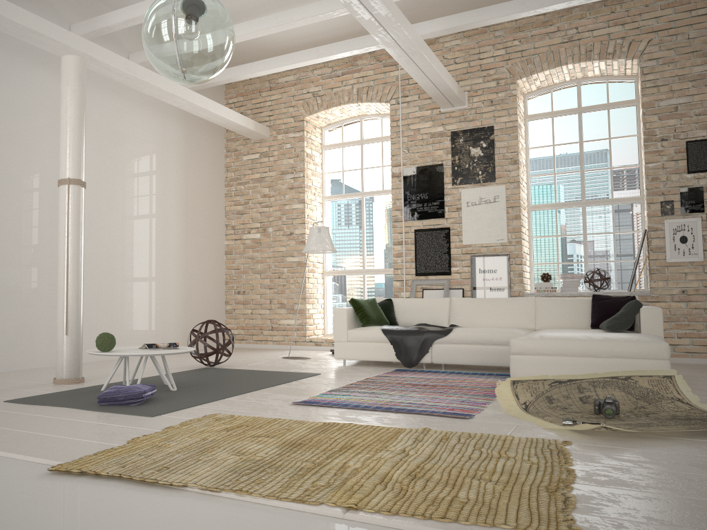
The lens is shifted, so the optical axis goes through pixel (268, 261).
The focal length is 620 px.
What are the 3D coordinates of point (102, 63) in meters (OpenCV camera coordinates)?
(-1.91, -2.28, 7.08)

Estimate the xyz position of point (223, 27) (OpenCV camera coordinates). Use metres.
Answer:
(-0.23, -1.21, 3.18)

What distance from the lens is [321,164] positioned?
10.5 metres

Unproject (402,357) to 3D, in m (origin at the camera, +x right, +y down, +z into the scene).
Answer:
(1.46, 1.05, 6.75)

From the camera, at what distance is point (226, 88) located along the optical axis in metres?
10.8

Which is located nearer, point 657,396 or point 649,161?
point 657,396

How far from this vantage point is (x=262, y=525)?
2083 mm

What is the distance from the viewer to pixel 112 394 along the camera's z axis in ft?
14.4

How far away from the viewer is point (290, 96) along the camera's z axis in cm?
1012

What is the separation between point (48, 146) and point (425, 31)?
4871 millimetres

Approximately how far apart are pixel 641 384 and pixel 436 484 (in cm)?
264

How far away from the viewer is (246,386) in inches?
212

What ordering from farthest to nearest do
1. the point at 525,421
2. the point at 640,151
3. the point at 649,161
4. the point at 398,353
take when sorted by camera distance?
the point at 640,151 → the point at 649,161 → the point at 398,353 → the point at 525,421

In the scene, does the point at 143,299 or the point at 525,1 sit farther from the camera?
the point at 143,299

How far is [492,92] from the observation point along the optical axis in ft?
27.9

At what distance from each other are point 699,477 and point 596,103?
7.22 meters

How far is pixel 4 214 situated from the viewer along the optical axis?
22.5ft

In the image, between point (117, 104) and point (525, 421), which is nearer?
point (525, 421)

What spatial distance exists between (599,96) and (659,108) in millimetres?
1059

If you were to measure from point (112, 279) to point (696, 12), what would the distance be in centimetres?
794

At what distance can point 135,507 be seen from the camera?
228 cm

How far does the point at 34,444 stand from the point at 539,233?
7612 mm

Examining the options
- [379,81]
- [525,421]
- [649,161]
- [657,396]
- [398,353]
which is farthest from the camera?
[379,81]
